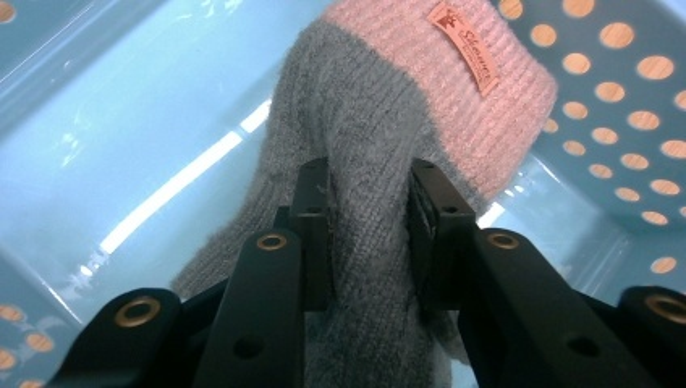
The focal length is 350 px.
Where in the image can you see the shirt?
No shirt in view, so I can't say.
